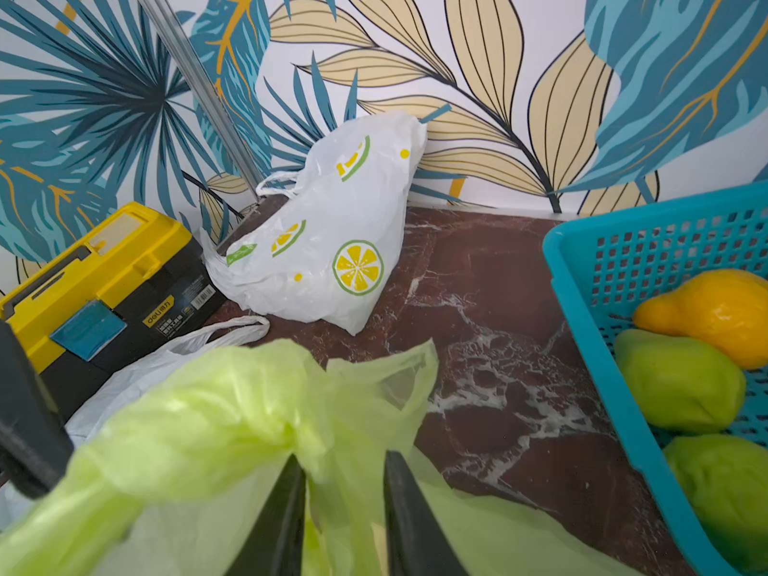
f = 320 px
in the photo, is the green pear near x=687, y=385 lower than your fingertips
No.
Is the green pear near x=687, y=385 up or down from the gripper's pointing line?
Down.
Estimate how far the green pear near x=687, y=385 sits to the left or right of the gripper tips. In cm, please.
Right: 24.9 centimetres.
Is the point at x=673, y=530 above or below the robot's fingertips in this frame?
Below.
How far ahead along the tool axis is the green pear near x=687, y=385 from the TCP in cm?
Roughly 11.9 centimetres.
